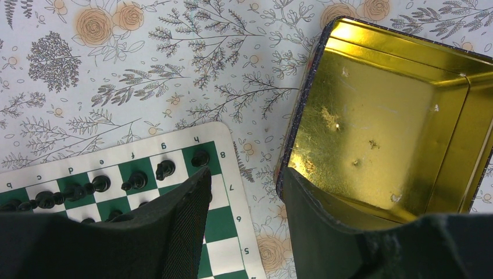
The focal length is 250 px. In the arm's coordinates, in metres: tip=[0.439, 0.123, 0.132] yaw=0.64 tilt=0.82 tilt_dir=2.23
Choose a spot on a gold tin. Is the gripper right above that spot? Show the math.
Gold tin: at (383, 116)
Where the gripper would land: (252, 152)
Error right in the picture ≈ 0.140 m
Error up in the picture ≈ 0.037 m
Picture right, in the arm's axes = (cos(yaw), sin(yaw)) = (cos(0.64), sin(0.64)) = (0.802, 0.597)
Picture up, in the arm's axes = (-sin(yaw), cos(yaw)) = (-0.597, 0.802)
Move = error right × picture right + error up × picture up = 0.140 × (0.802, 0.597) + 0.037 × (-0.597, 0.802) = (0.090, 0.113) m
Goal = tip + move = (0.439, 0.123) + (0.090, 0.113) = (0.529, 0.236) m
Distance to move = √(0.090² + 0.113²) = 0.144 m
Lined up (within 0.02 m)? 0.144 ≥ 0.02, so no
